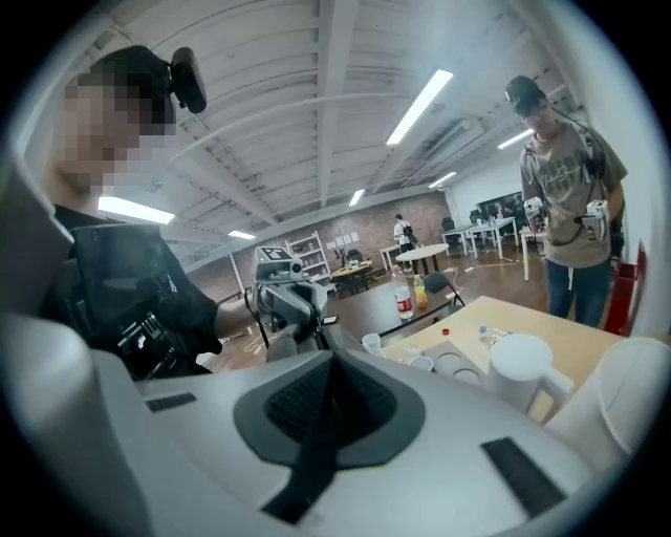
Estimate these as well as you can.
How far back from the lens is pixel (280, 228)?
Around 4.798 m.
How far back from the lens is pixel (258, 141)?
Around 1.740 m.
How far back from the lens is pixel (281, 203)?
Around 4.163 m.
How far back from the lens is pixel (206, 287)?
Around 4.168 m.
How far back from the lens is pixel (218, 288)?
Around 4.269 m.
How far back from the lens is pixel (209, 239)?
Around 3.711 m.
